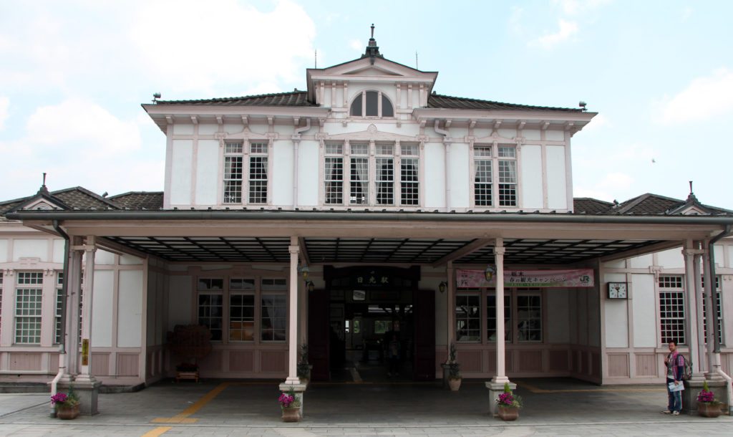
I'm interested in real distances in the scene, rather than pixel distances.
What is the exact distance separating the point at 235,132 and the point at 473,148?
645cm

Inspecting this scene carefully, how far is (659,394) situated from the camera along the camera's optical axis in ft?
49.6

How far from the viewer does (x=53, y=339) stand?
16.0 metres

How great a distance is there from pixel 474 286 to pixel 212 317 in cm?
733

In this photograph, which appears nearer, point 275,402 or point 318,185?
point 275,402

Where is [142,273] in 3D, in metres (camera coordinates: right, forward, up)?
(-5.55, 15.69, -1.36)

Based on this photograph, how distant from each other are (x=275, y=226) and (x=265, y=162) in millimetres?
5531

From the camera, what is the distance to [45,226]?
1166 centimetres

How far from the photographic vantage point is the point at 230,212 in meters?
11.1

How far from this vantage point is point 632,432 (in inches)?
416

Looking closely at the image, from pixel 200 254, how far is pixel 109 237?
137 inches

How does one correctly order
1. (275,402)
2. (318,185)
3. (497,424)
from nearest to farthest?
(497,424) < (275,402) < (318,185)

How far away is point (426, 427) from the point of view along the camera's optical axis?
429 inches

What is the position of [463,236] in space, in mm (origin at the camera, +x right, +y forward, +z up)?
(1850, 12062, -348)

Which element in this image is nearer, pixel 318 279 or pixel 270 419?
pixel 270 419

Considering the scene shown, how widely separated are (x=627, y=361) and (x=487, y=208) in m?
5.39

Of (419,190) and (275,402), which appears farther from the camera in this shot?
(419,190)

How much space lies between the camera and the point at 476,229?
11.8 meters

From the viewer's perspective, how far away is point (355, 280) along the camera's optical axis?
56.7ft

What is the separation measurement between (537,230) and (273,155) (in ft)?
25.4

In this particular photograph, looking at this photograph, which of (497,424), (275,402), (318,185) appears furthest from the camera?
(318,185)

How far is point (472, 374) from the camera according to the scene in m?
17.6

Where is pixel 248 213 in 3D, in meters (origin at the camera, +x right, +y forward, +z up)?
(-2.09, 11.13, 0.08)
